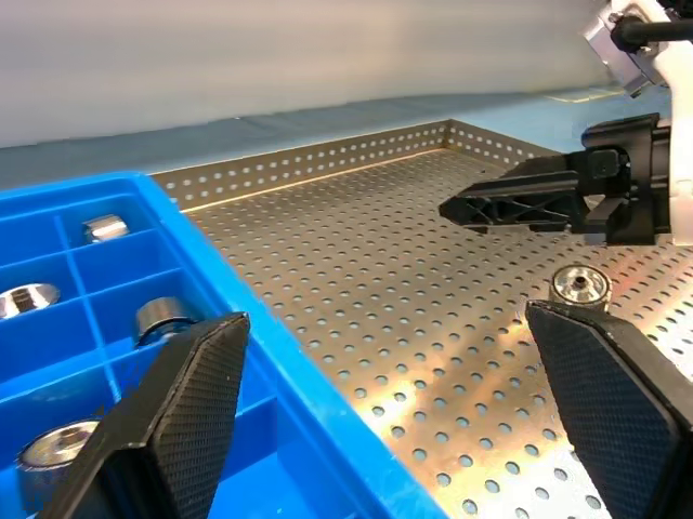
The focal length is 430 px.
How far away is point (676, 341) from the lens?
291 millimetres

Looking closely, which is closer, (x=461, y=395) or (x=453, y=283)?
(x=461, y=395)

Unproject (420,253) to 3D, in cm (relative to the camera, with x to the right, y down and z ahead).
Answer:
(6.0, -1.0, 35.9)

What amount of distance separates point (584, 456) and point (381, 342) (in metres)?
0.188

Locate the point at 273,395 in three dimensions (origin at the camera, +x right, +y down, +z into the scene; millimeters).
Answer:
(-31, 54, 176)

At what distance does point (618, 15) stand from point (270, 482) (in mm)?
266

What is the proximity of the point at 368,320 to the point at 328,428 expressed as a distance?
0.142 metres

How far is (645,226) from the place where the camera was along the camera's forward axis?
21.1 centimetres

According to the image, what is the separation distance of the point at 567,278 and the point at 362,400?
17.8 cm

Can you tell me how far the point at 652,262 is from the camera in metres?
0.373

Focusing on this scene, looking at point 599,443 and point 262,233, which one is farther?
point 262,233

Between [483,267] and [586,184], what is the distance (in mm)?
133

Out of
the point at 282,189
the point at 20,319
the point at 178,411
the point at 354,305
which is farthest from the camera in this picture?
the point at 282,189

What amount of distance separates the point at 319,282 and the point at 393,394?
10.9 cm

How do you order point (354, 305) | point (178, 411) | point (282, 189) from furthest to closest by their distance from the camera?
point (282, 189)
point (354, 305)
point (178, 411)

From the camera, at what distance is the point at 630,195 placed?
0.693 ft

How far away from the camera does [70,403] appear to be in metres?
0.179

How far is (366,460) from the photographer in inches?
5.40

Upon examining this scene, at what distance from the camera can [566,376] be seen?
3.44 inches

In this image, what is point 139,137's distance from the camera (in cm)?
57.0

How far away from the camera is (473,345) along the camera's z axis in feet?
0.892

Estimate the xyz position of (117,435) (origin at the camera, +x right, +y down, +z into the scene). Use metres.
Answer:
(-0.034, 0.025, 0.061)
